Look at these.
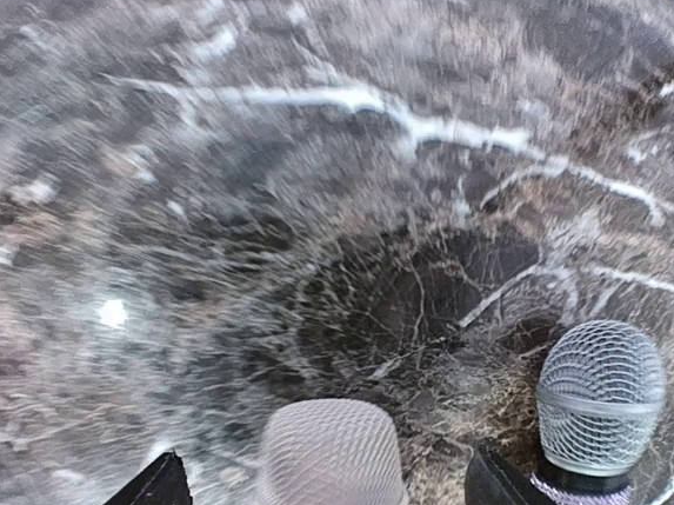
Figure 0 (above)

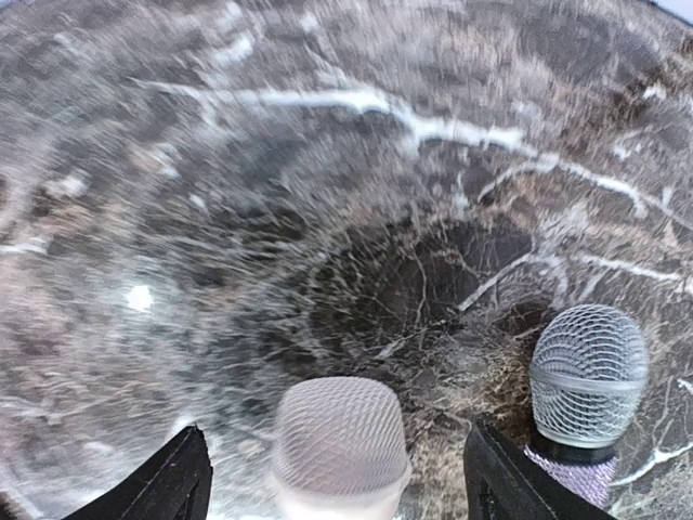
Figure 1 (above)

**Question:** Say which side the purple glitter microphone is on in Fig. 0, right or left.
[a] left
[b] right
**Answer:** [b] right

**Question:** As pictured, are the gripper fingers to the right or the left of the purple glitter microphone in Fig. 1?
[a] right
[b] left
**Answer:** [b] left

